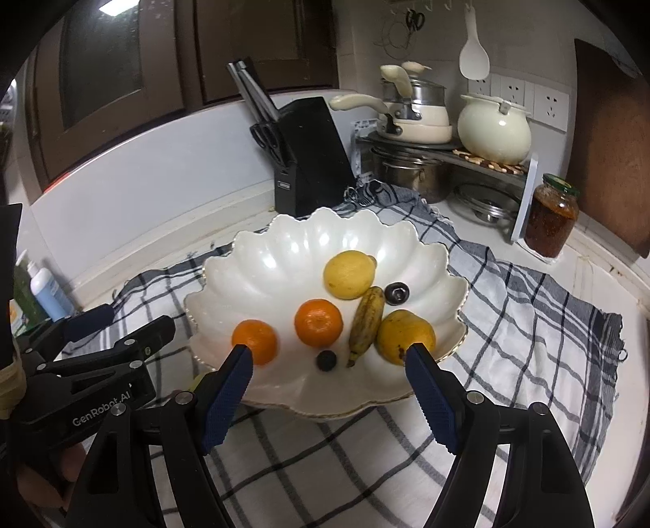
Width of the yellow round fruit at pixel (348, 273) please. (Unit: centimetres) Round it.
6 centimetres
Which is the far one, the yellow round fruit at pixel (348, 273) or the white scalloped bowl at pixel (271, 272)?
the white scalloped bowl
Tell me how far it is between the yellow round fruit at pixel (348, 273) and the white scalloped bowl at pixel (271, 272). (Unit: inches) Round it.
5 inches
